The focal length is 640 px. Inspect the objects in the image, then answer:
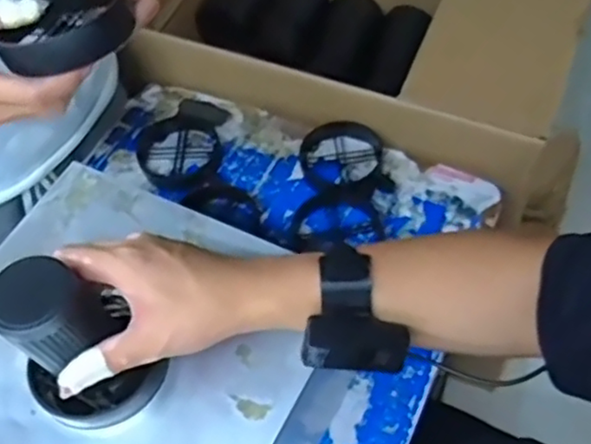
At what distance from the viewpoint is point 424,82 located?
4.021 feet

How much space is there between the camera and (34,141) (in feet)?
2.406

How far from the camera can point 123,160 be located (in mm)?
835

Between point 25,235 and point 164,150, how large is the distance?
0.903 ft

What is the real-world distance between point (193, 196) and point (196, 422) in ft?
1.157

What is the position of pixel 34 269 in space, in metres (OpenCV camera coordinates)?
(-0.161, 0.030, 0.416)

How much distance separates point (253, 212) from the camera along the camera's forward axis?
76.6 centimetres

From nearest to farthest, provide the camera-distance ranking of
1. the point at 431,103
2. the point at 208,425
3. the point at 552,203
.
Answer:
the point at 208,425 < the point at 552,203 < the point at 431,103

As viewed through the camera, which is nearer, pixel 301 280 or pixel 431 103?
pixel 301 280

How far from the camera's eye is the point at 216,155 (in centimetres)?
82.1

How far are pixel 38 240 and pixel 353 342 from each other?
307mm

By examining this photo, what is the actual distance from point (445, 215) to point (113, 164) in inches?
16.49

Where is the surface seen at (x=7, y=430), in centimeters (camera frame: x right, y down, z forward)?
(-21.4, 15.6, 49.2)

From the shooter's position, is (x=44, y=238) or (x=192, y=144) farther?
(x=192, y=144)

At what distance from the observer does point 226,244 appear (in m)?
0.557

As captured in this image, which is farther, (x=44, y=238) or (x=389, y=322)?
(x=44, y=238)

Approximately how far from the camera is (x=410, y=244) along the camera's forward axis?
46.3 centimetres

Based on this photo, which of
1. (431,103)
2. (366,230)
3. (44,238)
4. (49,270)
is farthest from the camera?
(431,103)

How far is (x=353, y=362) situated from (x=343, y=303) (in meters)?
0.043

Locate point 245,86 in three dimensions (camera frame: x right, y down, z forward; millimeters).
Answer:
(-61, -170, 834)

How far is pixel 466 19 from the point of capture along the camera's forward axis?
1095 millimetres

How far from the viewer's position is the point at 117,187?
60.0 cm

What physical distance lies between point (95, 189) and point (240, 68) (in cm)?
29.4
